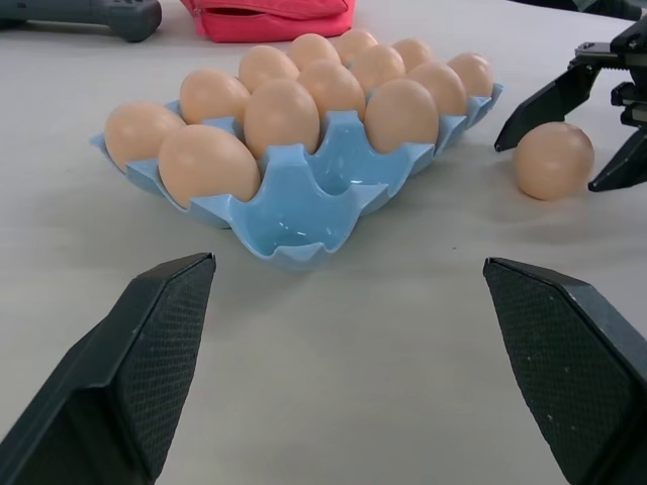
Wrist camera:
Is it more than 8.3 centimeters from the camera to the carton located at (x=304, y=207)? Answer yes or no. Yes
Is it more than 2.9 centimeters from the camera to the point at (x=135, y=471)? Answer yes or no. Yes
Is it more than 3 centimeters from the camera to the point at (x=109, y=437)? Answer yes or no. Yes
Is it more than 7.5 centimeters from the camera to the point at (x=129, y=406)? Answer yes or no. No
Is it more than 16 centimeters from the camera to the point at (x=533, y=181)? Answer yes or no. Yes
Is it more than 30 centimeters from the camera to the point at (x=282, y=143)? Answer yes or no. No
